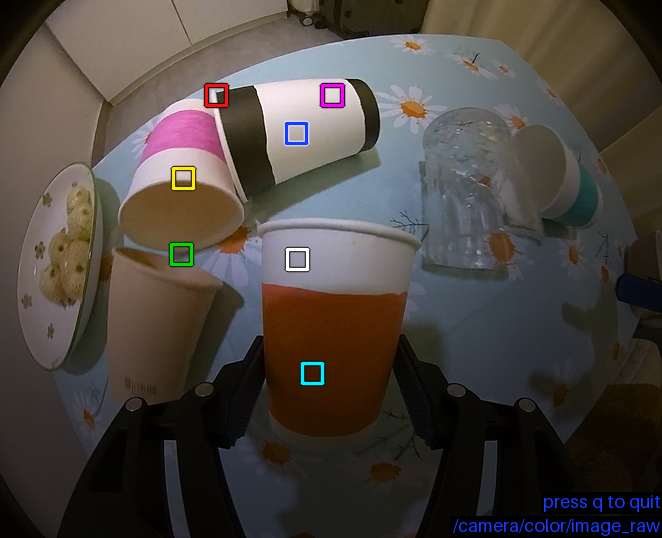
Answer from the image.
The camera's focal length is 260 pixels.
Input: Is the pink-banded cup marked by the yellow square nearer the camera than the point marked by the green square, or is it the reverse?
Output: pink-banded cup marked by the yellow square
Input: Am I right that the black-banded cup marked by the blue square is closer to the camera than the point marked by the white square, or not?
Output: no
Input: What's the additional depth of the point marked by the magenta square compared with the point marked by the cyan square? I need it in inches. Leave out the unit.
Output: 1.2
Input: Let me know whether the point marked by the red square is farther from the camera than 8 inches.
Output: no
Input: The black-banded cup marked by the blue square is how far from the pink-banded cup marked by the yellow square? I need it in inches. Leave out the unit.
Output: 2.4
